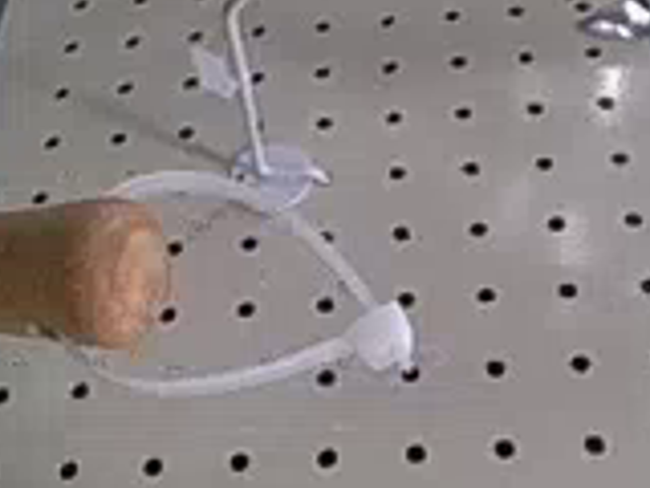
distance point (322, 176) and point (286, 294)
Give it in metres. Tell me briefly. The direct distance between point (322, 176) and point (286, 294) works out to 0.053 metres.
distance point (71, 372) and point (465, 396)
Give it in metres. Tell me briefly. The direct distance between point (71, 372) and point (465, 396) works out to 0.139 metres.
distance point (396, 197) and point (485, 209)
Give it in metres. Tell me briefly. The direct distance between point (396, 197) and point (485, 209) works out to 0.035 metres.
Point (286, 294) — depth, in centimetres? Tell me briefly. Measured from the camera, point (286, 294) is 32.2 centimetres away.
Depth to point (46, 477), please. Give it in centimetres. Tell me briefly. The distance between the lens and point (46, 477) is 29.2 centimetres.
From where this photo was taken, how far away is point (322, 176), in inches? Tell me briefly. Point (322, 176) sits 13.7 inches from the camera.
